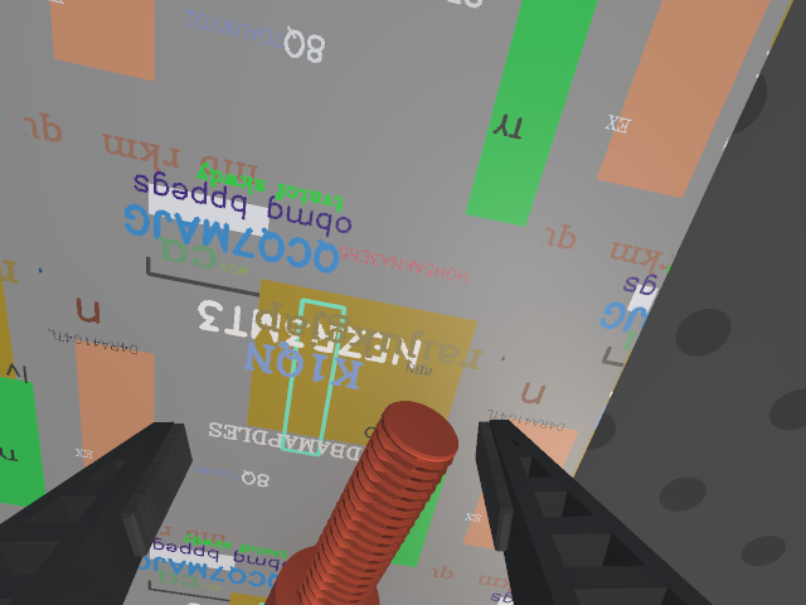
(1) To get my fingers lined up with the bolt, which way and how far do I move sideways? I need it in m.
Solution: right 0.007 meters
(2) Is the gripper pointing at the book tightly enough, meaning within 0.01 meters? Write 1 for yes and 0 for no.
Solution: 0
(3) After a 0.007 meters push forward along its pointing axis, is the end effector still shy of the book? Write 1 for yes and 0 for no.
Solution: 1
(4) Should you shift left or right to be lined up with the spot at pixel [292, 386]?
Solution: left
